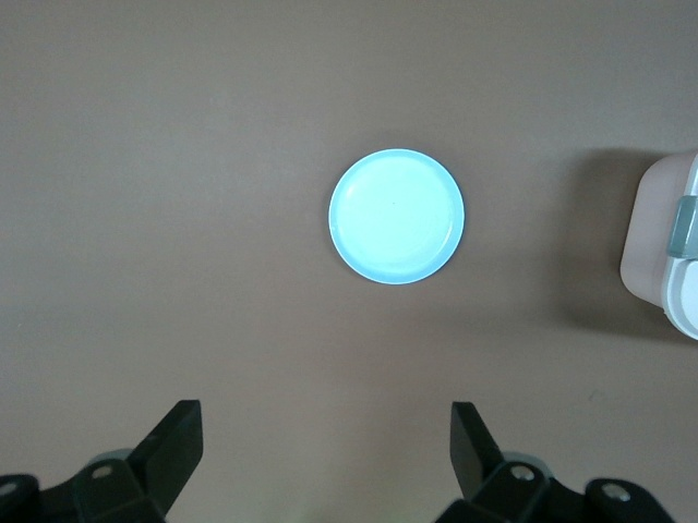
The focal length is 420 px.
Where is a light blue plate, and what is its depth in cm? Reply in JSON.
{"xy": [396, 206], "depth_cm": 59.4}
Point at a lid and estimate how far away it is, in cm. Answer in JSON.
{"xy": [680, 293], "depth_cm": 44.4}
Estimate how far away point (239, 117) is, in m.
0.59
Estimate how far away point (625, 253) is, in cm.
57.3
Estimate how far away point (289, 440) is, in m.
0.66
